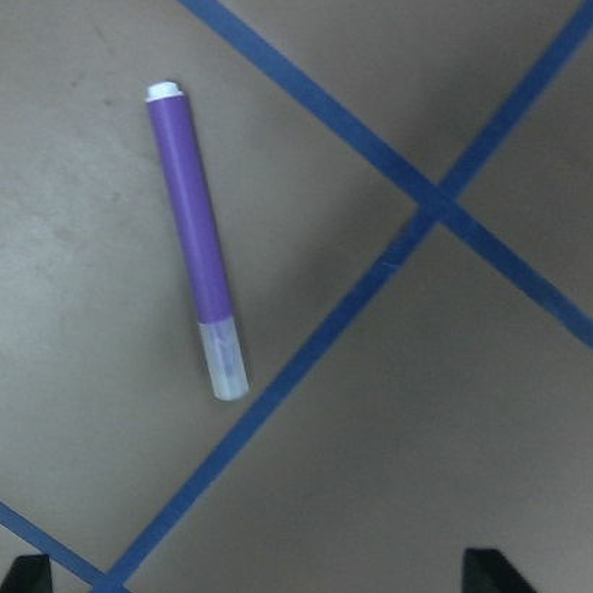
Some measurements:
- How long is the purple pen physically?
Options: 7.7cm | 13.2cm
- 13.2cm
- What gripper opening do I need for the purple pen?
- 1.5cm
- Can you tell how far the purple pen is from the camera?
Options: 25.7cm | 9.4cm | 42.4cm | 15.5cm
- 25.7cm
